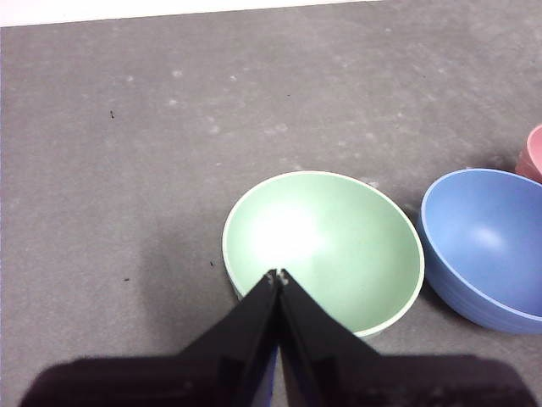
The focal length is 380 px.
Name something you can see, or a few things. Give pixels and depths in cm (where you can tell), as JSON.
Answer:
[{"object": "blue bowl", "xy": [483, 247], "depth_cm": 38.0}, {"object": "red bowl", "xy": [533, 153]}, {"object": "green bowl", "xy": [322, 248], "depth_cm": 36.2}]

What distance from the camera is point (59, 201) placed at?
395mm

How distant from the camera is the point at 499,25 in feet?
2.55

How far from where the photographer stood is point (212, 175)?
0.44m

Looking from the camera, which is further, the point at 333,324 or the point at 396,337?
the point at 396,337

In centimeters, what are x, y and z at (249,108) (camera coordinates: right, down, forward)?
(-3.9, -13.1, 52.9)

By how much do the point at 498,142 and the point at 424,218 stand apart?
280mm

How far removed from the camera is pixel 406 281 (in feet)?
0.93

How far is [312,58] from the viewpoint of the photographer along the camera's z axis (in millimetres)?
635

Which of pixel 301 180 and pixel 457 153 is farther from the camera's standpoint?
pixel 457 153

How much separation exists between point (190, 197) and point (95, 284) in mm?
125

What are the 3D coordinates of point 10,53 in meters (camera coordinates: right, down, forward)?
(-0.408, -0.230, 0.586)

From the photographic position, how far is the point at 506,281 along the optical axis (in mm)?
353

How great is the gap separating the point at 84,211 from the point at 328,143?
0.952 feet

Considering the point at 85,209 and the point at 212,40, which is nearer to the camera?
the point at 85,209

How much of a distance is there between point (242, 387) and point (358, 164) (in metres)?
0.41

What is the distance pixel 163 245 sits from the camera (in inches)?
14.49

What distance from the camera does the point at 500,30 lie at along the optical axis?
76.3cm
